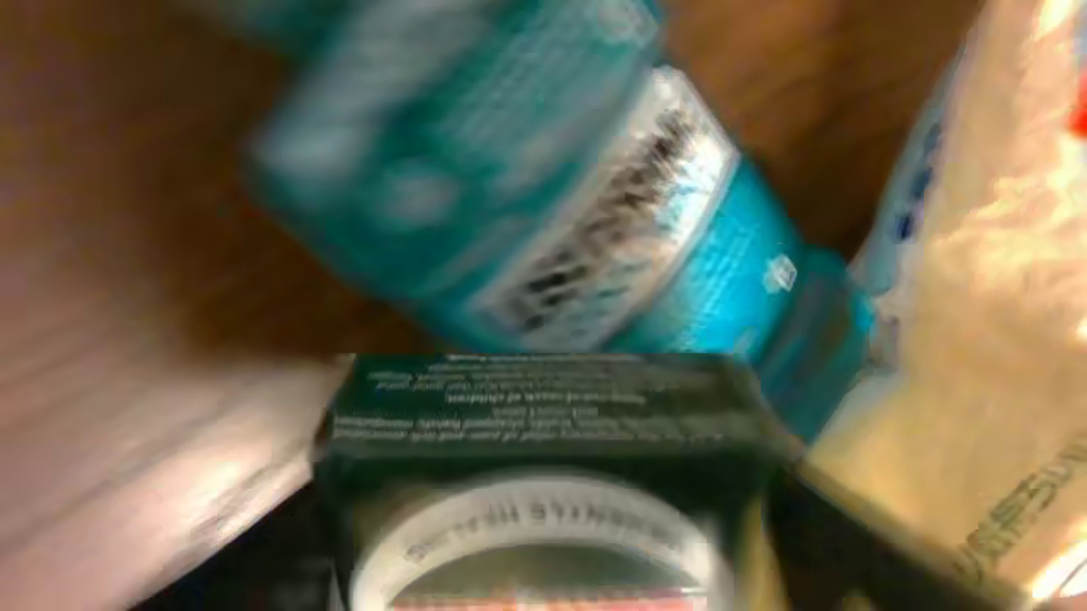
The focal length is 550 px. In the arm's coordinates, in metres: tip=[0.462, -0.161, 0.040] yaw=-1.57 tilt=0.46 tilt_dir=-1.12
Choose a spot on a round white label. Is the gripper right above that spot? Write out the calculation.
Round white label: pixel (544, 508)
Going straight down, the gripper lands at: (537, 505)
Offset right in the image ≈ -0.005 m
Offset up in the image ≈ 0.008 m
Image right, in the arm's axes = (cos(yaw), sin(yaw)) = (cos(-1.57), sin(-1.57)) = (0.001, -1.000)
Image up, in the arm's axes = (-sin(yaw), cos(yaw)) = (1.000, 0.001)
Move = offset right × image right + offset up × image up = -0.005 × (0.001, -1.000) + 0.008 × (1.000, 0.001) = (0.008, 0.005) m
Target = tip + move = (0.462, -0.161) + (0.008, 0.005) = (0.470, -0.156) m
Length of the move = √(0.008² + 0.005²) = 0.009 m
Lined up (within 0.02 m)? 0.009 < 0.02, so yes
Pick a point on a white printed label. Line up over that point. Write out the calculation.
White printed label: pixel (615, 207)
Going straight down, the gripper lands at: (537, 505)
Offset right in the image ≈ 0.017 m
Offset up in the image ≈ 0.049 m
Image right, in the arm's axes = (cos(yaw), sin(yaw)) = (cos(-1.57), sin(-1.57)) = (0.001, -1.000)
Image up, in the arm's axes = (-sin(yaw), cos(yaw)) = (1.000, 0.001)
Move = offset right × image right + offset up × image up = 0.017 × (0.001, -1.000) + 0.049 × (1.000, 0.001) = (0.049, -0.017) m
Target = tip + move = (0.462, -0.161) + (0.049, -0.017) = (0.511, -0.178) m
Length of the move = √(0.049² + (-0.017)²) = 0.052 m
Lined up already (within 0.02 m)? 0.052 ≥ 0.02, so no
